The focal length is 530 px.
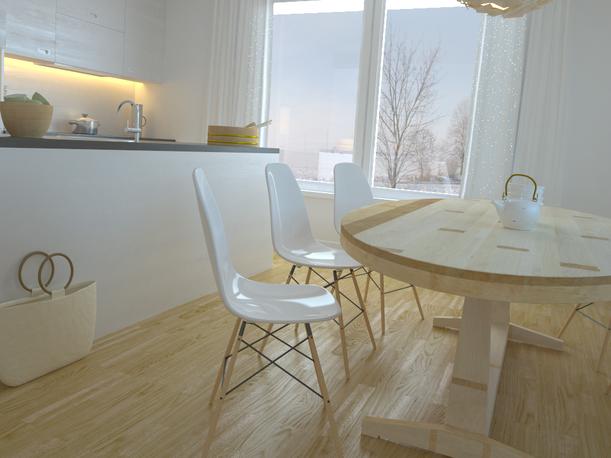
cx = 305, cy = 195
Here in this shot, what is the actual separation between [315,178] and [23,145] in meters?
3.35

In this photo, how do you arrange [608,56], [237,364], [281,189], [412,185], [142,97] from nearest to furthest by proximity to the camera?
1. [237,364]
2. [281,189]
3. [608,56]
4. [412,185]
5. [142,97]

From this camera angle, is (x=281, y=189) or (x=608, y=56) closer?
(x=281, y=189)

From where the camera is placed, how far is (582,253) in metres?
1.59

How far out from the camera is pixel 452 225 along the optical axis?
202 cm

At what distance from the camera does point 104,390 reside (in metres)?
2.04

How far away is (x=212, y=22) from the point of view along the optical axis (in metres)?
5.39

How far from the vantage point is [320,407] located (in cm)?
202

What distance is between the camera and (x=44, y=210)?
2.20 meters

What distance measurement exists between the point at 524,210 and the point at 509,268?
0.74m

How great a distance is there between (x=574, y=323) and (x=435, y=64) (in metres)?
2.45

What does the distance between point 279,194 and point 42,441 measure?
1.39 metres

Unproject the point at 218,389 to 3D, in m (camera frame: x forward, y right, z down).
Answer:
(2.11, -0.35, 0.77)

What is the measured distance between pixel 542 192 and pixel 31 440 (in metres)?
2.12

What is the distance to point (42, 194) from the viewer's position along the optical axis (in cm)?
218

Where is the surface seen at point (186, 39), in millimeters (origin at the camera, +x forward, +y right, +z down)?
(5616, -1266, -1660)

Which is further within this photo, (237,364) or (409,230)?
(237,364)

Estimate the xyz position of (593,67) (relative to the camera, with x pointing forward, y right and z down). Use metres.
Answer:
(4.09, 2.23, -1.00)

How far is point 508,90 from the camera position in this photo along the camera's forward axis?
167 inches

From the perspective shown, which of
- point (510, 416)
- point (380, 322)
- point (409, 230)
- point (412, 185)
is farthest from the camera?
point (412, 185)

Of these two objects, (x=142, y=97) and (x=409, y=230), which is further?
(x=142, y=97)

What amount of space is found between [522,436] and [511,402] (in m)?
0.26

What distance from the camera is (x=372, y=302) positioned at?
343 cm
